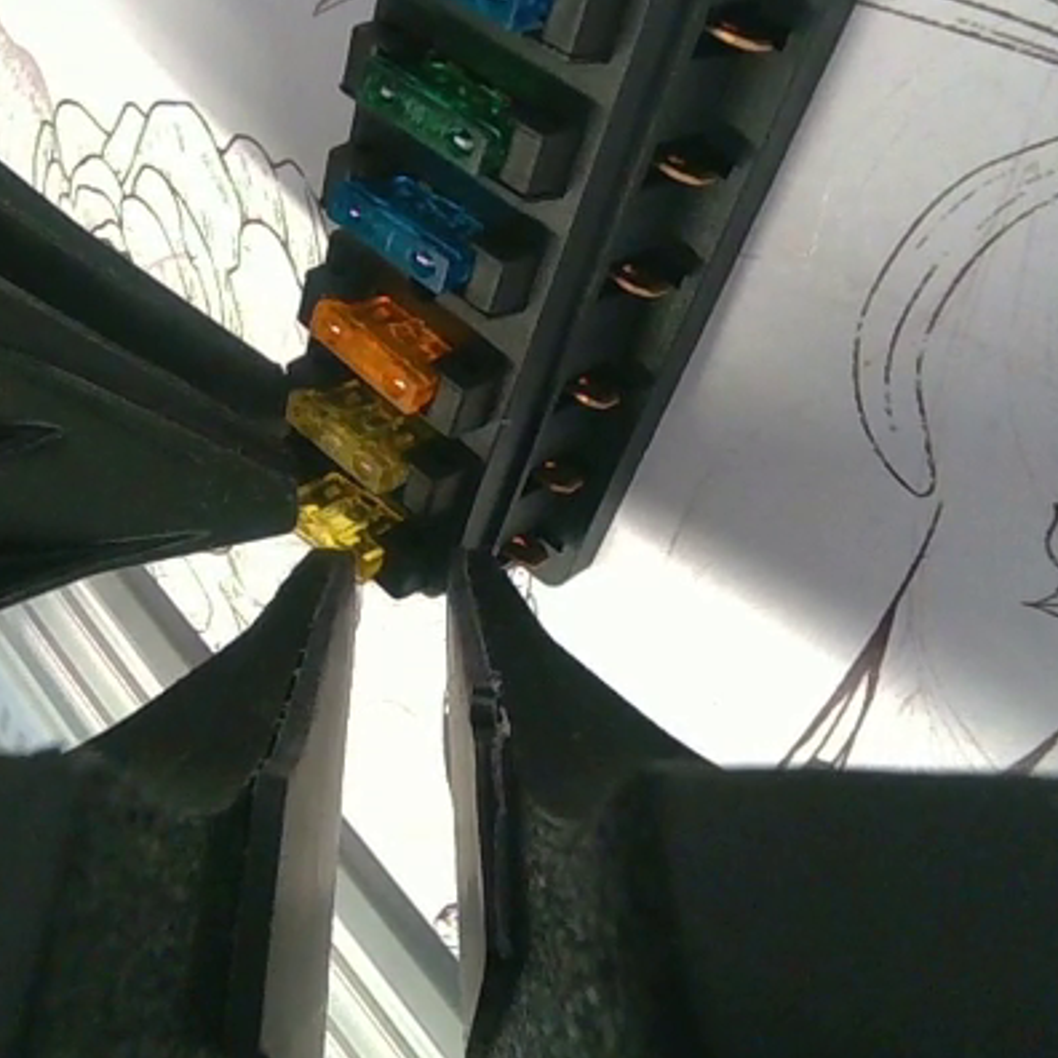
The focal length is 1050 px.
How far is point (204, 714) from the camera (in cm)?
8.5
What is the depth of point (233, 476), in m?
0.139
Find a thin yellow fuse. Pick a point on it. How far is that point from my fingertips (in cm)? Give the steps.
Where the fingertips would meet: pixel (371, 571), depth: about 14.9 cm
Thin yellow fuse: pixel (345, 519), depth: about 14.4 cm
Forward = object depth - fingertip depth = 14.4 - 14.9 = -0.5 cm
Right of the fingertips: about -0.3 cm
Down from the fingertips: about -0.8 cm
Distance = sqrt(forward^2 + right^2 + down^2) = sqrt((-0.5)^2 + (-0.3)^2 + (-0.8)^2) = 1.0 cm
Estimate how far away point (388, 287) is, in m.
0.136
